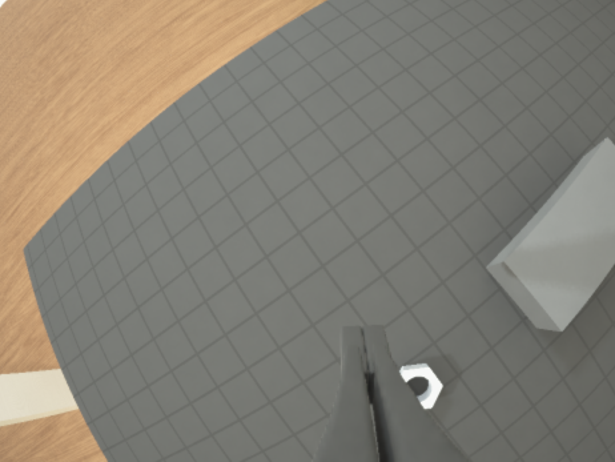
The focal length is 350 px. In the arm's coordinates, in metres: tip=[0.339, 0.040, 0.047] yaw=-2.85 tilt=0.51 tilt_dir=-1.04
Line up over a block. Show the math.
Block: at (574, 238)
Spot straight below the gripper: (369, 322)
Error right in the picture ~ 0.124 m
Error up in the picture ~ 0.038 m
Picture right, in the arm's axes = (cos(yaw), sin(yaw)) = (cos(-2.85), sin(-2.85)) = (-0.958, -0.287)
Picture up, in the arm's axes = (-sin(yaw), cos(yaw)) = (0.287, -0.958)
Move = error right * picture right + error up * picture up = 0.124 * (-0.958, -0.287) + 0.038 * (0.287, -0.958) = (-0.108, -0.072) m
Target = tip + move = (0.339, 0.040) + (-0.108, -0.072) = (0.231, -0.032) m
Length of the move = sqrt((-0.108)**2 + (-0.072)**2) = 0.130 m
Already lined up (within 0.02 m)? 0.130 >= 0.02, so no
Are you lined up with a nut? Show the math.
Nut: at (431, 390)
Spot straight below the gripper: (369, 322)
Error right in the picture ~ 0.036 m
Error up in the picture ~ -0.043 m
Picture right, in the arm's axes = (cos(yaw), sin(yaw)) = (cos(-2.85), sin(-2.85)) = (-0.958, -0.287)
Picture up, in the arm's axes = (-sin(yaw), cos(yaw)) = (0.287, -0.958)
Move = error right * picture right + error up * picture up = 0.036 * (-0.958, -0.287) + (-0.043) * (0.287, -0.958) = (-0.047, 0.031) m
Target = tip + move = (0.339, 0.040) + (-0.047, 0.031) = (0.292, 0.071) m
Length of the move = sqrt((-0.047)**2 + 0.031**2) = 0.056 m
Lined up (within 0.02 m)? 0.056 >= 0.02, so no
